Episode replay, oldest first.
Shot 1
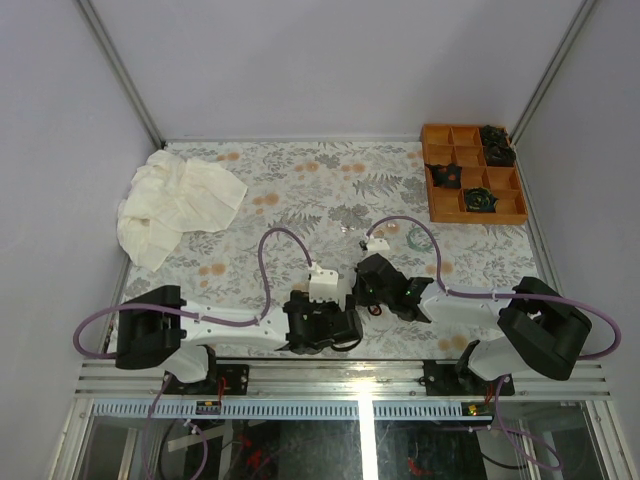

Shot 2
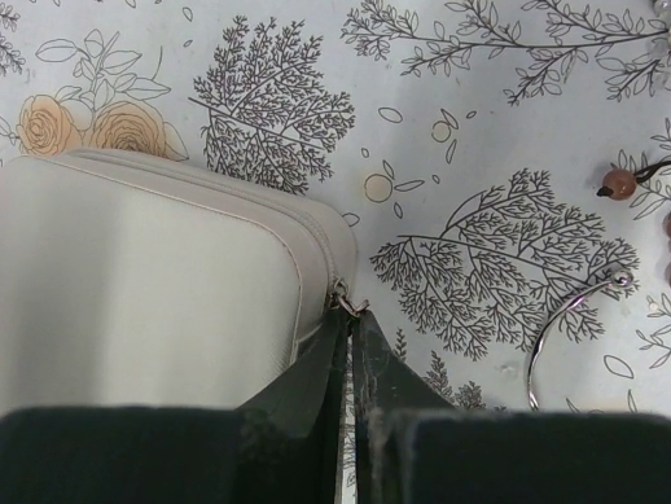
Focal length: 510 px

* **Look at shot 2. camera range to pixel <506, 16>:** 14.0 centimetres
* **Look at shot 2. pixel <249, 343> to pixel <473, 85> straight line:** 9.6 centimetres
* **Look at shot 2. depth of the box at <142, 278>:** 13.4 centimetres
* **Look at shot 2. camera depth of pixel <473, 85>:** 14.6 centimetres
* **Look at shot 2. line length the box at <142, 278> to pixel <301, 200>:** 4.9 centimetres
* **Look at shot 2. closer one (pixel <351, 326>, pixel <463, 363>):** Pixel <351, 326>
